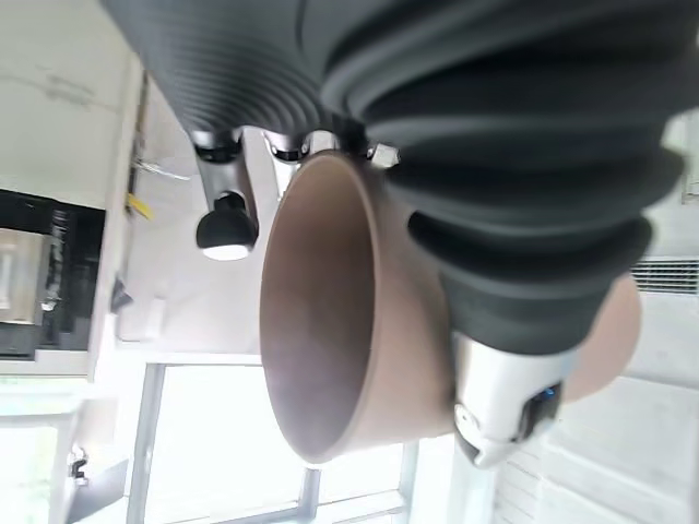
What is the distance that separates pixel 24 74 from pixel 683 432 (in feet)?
8.64

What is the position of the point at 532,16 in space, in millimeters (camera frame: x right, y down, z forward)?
(20, -30, 38)

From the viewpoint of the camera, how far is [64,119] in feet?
4.00

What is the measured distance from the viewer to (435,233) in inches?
2.44

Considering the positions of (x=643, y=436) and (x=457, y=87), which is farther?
(x=643, y=436)

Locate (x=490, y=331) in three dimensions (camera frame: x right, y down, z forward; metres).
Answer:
(0.025, 0.009, 0.064)

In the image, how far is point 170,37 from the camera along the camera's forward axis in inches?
2.32

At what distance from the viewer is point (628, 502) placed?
4.271ft

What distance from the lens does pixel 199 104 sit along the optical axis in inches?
3.12

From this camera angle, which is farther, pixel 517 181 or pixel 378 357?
pixel 378 357

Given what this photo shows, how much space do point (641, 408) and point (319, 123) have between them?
5.696 feet

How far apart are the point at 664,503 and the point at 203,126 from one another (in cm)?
181.0

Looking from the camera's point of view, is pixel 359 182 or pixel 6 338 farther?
pixel 6 338

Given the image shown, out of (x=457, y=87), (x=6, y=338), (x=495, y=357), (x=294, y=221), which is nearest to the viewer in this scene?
(x=457, y=87)

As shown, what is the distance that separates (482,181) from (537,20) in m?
0.02

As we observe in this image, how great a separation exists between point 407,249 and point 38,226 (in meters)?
1.38

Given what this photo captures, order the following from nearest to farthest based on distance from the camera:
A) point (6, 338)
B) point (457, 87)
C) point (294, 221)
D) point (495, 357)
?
1. point (457, 87)
2. point (495, 357)
3. point (294, 221)
4. point (6, 338)

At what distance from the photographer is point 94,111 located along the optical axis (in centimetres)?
126.2

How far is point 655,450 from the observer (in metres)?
1.25

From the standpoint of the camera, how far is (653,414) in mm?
1272

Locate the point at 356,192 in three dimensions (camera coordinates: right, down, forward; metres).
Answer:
(0.000, -0.035, 0.130)

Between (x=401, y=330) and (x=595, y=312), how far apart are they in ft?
0.12

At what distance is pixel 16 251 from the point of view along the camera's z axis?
0.97 meters
